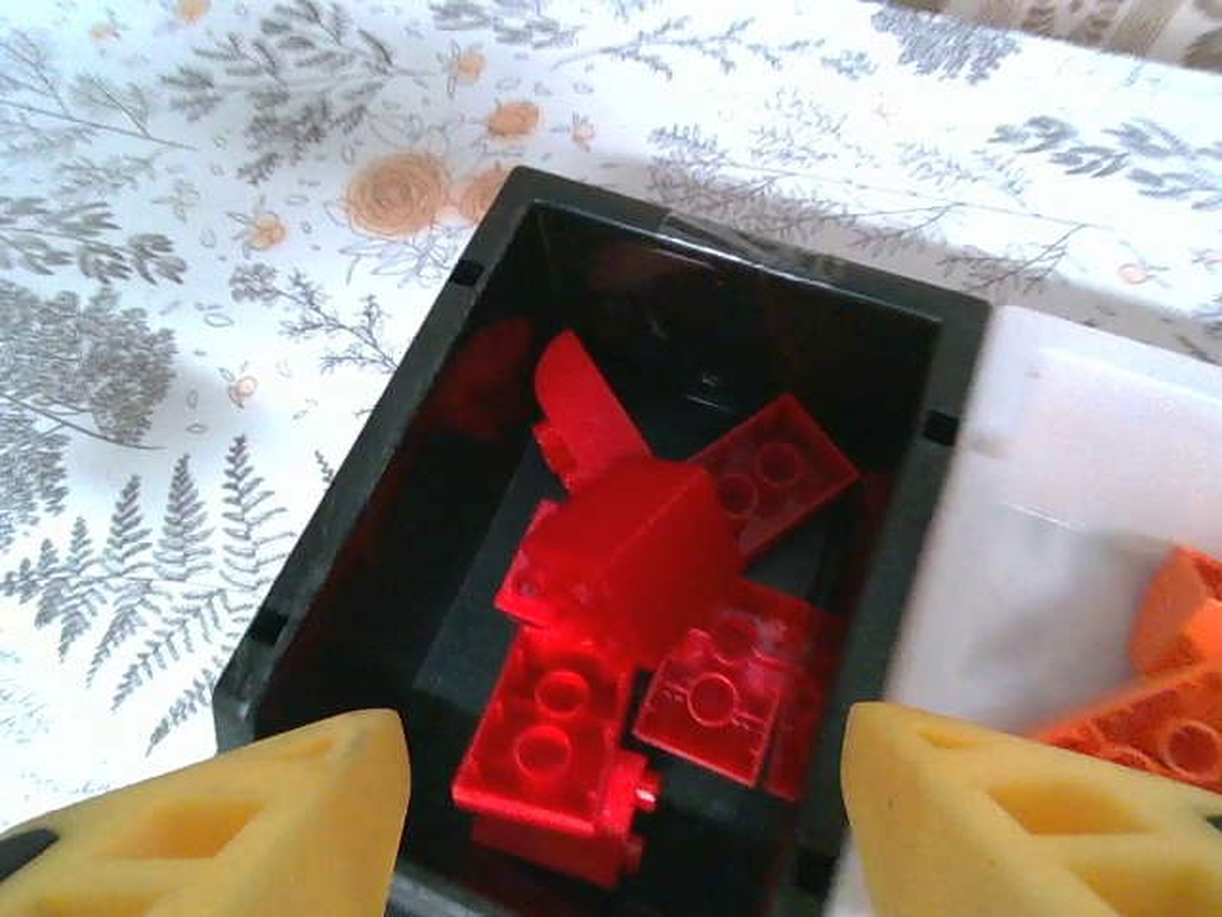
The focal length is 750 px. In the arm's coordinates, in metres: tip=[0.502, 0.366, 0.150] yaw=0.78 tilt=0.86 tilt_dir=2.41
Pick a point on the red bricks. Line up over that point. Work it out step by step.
Red bricks: at (573, 746)
Going straight down, the gripper lands at: (652, 767)
Error right in the picture: about -0.018 m
Error up in the picture: about 0.004 m
Picture right, in the arm's axes = (cos(yaw), sin(yaw)) = (cos(0.78), sin(0.78)) = (0.711, 0.703)
Picture up, in the arm's axes = (-sin(yaw), cos(yaw)) = (-0.703, 0.711)
Move = error right * picture right + error up * picture up = -0.018 * (0.711, 0.703) + 0.004 * (-0.703, 0.711) = (-0.016, -0.010) m
Goal = tip + move = (0.502, 0.366) + (-0.016, -0.010) = (0.486, 0.356) m
Distance to move = sqrt((-0.016)^2 + (-0.010)^2) = 0.019 m
Lined up already (within 0.02 m)? 0.019 < 0.02, so yes
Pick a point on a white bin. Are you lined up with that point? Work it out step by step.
White bin: at (1070, 497)
Going straight down, the gripper lands at: (652, 767)
Error right in the picture: about 0.118 m
Error up in the picture: about 0.066 m
Picture right, in the arm's axes = (cos(yaw), sin(yaw)) = (cos(0.78), sin(0.78)) = (0.711, 0.703)
Picture up, in the arm's axes = (-sin(yaw), cos(yaw)) = (-0.703, 0.711)
Move = error right * picture right + error up * picture up = 0.118 * (0.711, 0.703) + 0.066 * (-0.703, 0.711) = (0.037, 0.130) m
Goal = tip + move = (0.502, 0.366) + (0.037, 0.130) = (0.539, 0.496) m
Distance to move = sqrt(0.037^2 + 0.130^2) = 0.135 m
Lined up (within 0.02 m)? 0.135 >= 0.02, so no
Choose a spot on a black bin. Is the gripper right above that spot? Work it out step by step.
Black bin: at (335, 574)
Going straight down, the gripper lands at: (652, 767)
Error right in the picture: about -0.063 m
Error up in the picture: about 0.036 m
Picture right, in the arm's axes = (cos(yaw), sin(yaw)) = (cos(0.78), sin(0.78)) = (0.711, 0.703)
Picture up, in the arm's axes = (-sin(yaw), cos(yaw)) = (-0.703, 0.711)
Move = error right * picture right + error up * picture up = -0.063 * (0.711, 0.703) + 0.036 * (-0.703, 0.711) = (-0.070, -0.019) m
Goal = tip + move = (0.502, 0.366) + (-0.070, -0.019) = (0.432, 0.347) m
Distance to move = sqrt((-0.070)^2 + (-0.019)^2) = 0.073 m
Lined up (within 0.02 m)? 0.073 >= 0.02, so no
